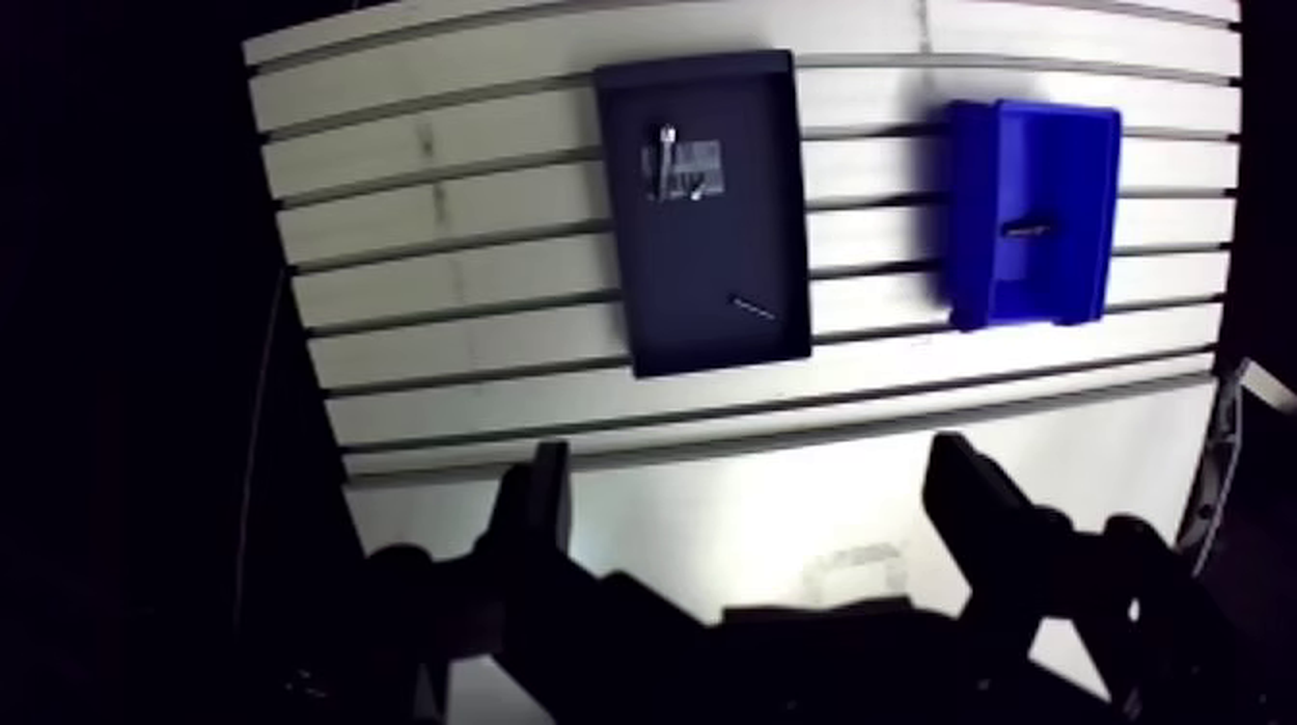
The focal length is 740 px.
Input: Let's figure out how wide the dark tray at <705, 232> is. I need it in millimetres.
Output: 128 mm
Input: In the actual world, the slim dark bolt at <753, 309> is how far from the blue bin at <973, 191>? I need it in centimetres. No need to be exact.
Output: Looks like 18 cm.
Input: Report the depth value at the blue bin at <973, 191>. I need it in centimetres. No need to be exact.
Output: Around 45 cm.
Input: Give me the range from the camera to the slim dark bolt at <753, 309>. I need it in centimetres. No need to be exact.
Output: That's 51 cm.
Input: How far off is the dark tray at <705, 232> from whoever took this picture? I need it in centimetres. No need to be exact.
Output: Estimated at 49 cm.
